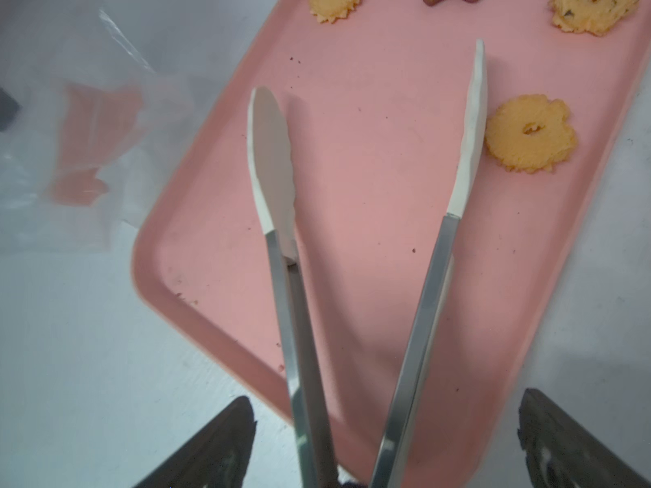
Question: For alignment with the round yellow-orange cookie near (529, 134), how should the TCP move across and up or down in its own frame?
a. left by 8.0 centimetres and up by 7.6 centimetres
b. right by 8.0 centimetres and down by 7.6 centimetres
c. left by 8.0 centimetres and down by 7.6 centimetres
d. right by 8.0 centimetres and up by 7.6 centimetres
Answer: d

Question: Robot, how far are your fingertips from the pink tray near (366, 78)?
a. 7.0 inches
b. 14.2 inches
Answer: a

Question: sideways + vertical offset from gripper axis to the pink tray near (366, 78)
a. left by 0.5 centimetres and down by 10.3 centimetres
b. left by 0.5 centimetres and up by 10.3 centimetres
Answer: b

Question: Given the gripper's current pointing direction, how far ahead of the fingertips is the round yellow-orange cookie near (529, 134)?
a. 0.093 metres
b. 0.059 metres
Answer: a

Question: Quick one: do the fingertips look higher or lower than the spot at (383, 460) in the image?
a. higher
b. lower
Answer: a

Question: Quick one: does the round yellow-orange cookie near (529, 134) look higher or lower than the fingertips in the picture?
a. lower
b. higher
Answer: b

